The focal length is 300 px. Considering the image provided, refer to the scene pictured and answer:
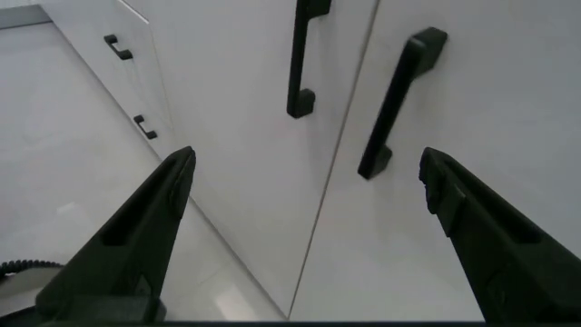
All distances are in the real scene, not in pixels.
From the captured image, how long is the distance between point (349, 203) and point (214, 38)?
0.738ft

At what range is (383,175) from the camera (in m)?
0.219

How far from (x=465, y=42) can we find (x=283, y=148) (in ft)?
0.642

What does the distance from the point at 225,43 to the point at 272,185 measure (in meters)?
0.170

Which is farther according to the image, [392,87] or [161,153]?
[161,153]

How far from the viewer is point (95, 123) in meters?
1.057

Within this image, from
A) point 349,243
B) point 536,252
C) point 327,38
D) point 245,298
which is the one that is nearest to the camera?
point 536,252

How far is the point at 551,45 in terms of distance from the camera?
11.9cm

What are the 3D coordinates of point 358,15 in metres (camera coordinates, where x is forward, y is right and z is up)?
(0.181, 0.043, 0.091)

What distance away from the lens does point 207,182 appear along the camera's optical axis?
0.588 meters

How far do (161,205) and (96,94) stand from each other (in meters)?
1.296

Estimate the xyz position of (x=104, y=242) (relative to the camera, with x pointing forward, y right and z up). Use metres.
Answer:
(0.084, -0.052, -0.022)

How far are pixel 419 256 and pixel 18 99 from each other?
58.45 inches

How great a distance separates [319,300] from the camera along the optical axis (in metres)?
0.410

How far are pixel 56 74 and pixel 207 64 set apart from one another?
1.249 m

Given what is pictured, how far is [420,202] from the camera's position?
20.3 cm

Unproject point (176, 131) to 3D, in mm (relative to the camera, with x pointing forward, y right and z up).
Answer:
(598, -225, 67)

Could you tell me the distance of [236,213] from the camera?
0.530 metres

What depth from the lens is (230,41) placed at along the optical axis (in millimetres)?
299

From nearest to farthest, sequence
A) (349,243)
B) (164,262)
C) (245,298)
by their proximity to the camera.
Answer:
(164,262) → (349,243) → (245,298)

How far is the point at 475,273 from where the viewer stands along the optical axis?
0.284 ft

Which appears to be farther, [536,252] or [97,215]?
[97,215]

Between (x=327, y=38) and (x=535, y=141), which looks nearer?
(x=535, y=141)
